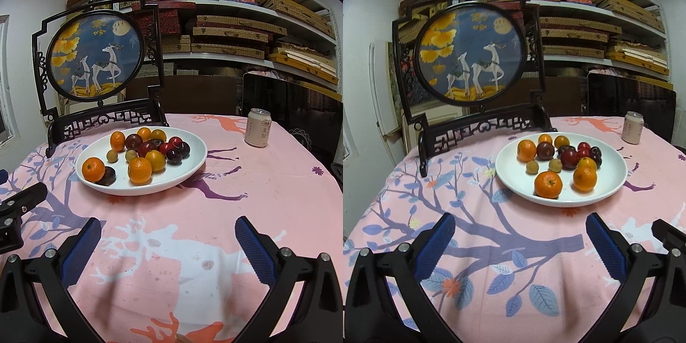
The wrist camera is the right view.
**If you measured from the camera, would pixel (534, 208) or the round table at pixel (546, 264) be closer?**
round table at pixel (546, 264)

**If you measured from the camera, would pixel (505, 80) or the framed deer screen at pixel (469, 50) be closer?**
framed deer screen at pixel (469, 50)

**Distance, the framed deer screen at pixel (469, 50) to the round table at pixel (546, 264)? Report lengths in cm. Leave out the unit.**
46.3

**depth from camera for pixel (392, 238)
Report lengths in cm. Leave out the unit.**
20.2

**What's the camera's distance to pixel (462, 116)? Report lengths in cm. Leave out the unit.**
40.2

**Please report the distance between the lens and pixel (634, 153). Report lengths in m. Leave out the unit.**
0.344

